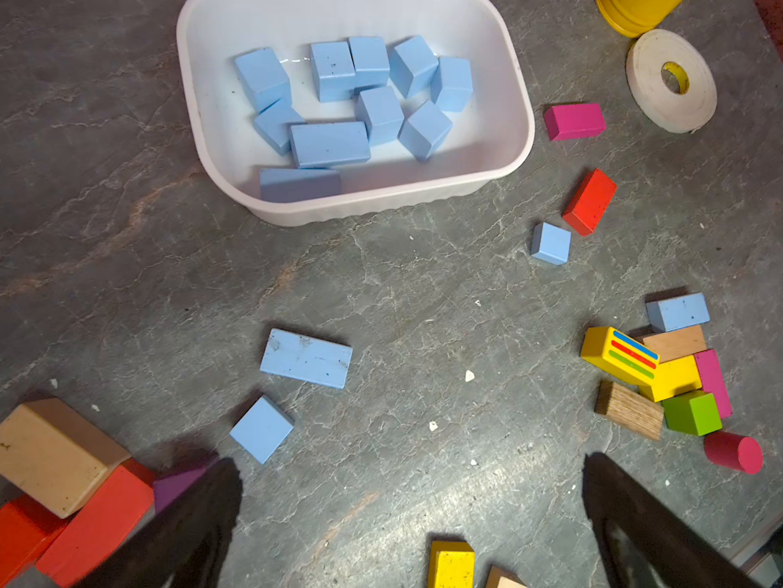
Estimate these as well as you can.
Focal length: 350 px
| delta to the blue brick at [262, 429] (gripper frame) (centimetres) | left: 10.1, down: 10.7, forward: 10.5 |
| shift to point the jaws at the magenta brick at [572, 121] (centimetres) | right: 16.4, up: 5.8 |
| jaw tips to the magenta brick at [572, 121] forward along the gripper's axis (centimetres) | 32.0 |
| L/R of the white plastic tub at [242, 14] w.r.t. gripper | left |
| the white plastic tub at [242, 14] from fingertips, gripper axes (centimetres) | left: 12.3, up: 13.2, forward: 24.3 |
